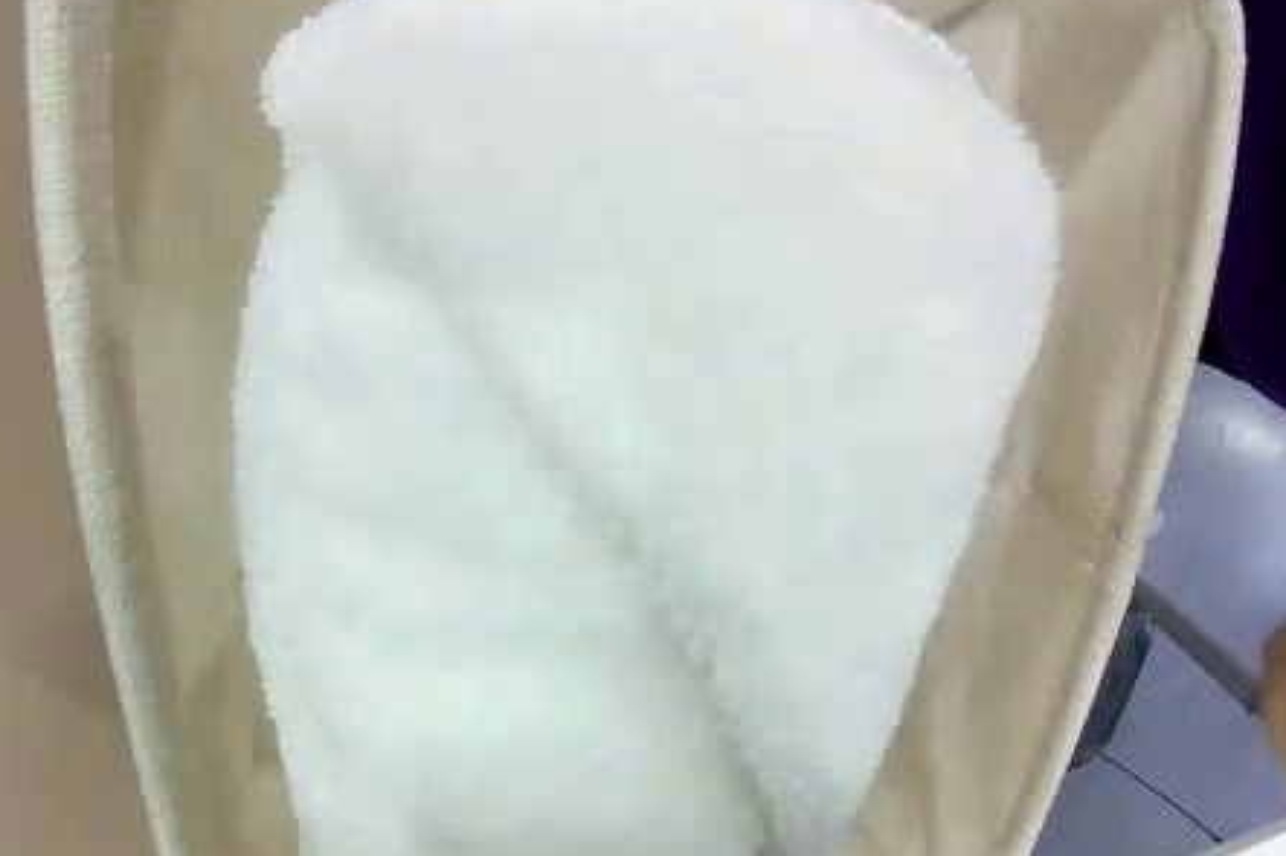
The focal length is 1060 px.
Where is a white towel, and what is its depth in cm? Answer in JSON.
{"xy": [654, 280], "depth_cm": 7.7}
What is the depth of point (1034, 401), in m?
0.246
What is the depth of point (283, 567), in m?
0.095
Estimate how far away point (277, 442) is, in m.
0.091
